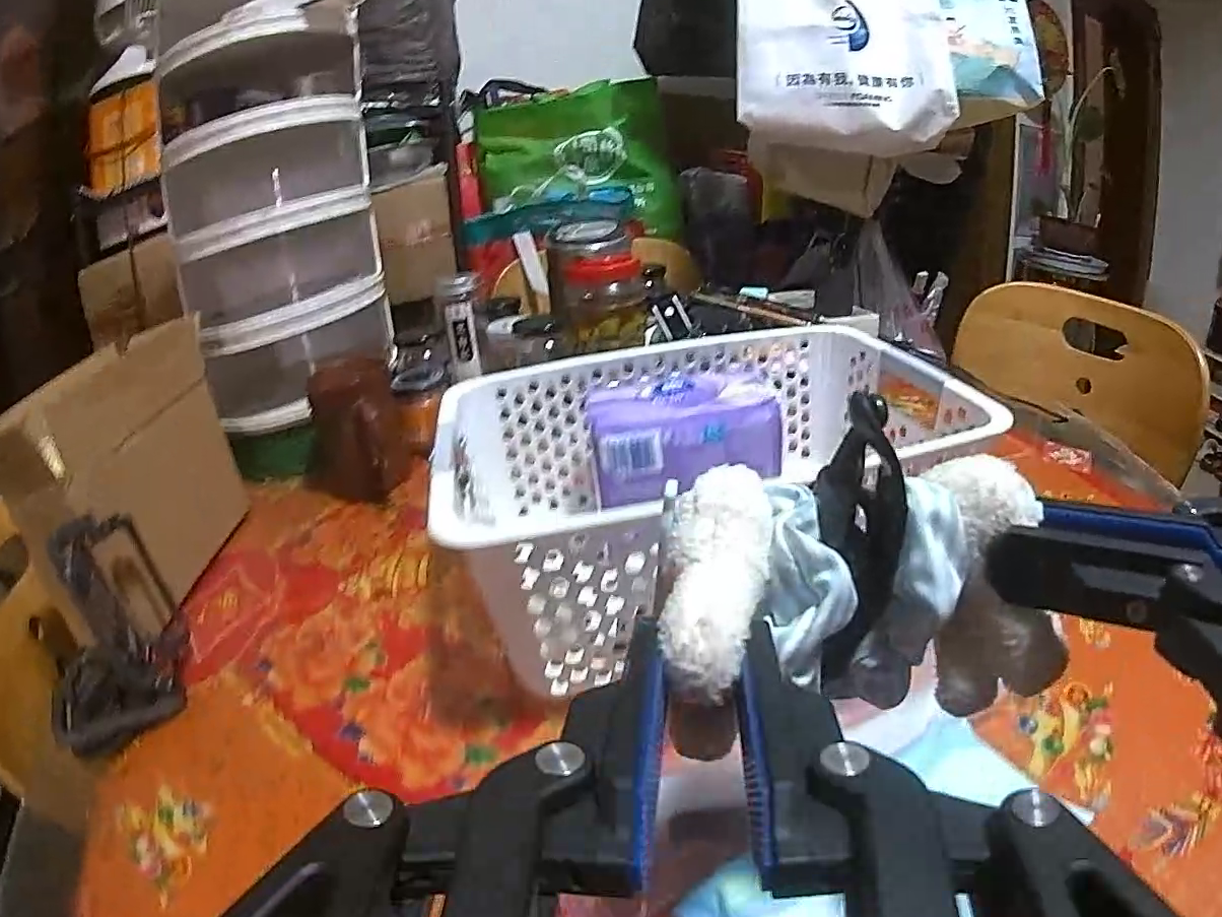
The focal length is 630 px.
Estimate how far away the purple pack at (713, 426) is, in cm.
41.9
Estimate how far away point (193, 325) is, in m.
0.411
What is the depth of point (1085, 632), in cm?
36.4
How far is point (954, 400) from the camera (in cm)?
37.5
